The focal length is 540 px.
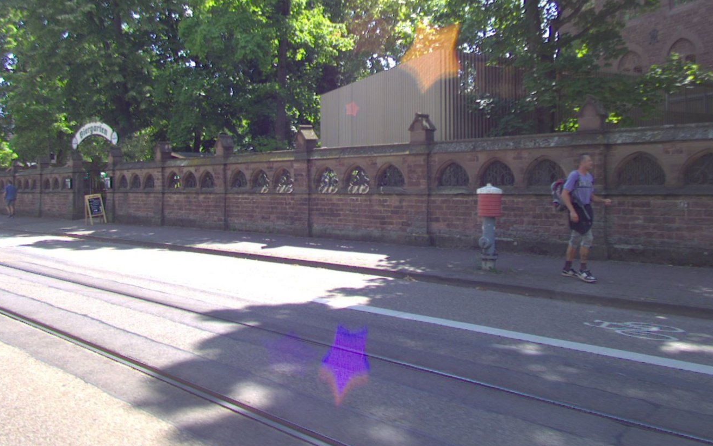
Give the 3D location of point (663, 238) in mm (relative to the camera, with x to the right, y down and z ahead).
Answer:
(4988, 236, 9188)

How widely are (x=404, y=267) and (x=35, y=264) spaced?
7067mm

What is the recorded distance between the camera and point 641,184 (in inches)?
375

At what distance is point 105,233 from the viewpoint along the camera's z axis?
17.2 meters

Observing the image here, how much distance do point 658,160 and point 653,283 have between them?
7.54 ft

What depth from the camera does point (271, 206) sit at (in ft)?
48.8

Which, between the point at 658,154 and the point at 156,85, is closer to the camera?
the point at 658,154

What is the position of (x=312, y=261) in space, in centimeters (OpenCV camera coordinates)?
(-86, 72, 1054)

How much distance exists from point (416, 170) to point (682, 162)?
4.87 m

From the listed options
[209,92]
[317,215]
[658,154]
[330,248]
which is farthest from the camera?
[209,92]

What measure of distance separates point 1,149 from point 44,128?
841 cm

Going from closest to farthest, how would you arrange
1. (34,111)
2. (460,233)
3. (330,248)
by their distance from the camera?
(460,233) → (330,248) → (34,111)

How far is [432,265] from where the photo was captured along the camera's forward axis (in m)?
9.85

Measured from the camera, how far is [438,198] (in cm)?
1169

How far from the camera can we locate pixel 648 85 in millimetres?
12359

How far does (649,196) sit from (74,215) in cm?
2171

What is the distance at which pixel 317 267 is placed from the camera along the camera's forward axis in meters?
10.4

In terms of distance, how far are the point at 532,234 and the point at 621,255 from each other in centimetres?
157

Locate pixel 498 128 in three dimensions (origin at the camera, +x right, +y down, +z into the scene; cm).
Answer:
(338, -219, 1302)

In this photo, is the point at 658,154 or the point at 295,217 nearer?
the point at 658,154

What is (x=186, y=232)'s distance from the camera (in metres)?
16.5

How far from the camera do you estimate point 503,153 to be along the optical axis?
10745 mm

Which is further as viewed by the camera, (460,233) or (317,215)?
(317,215)
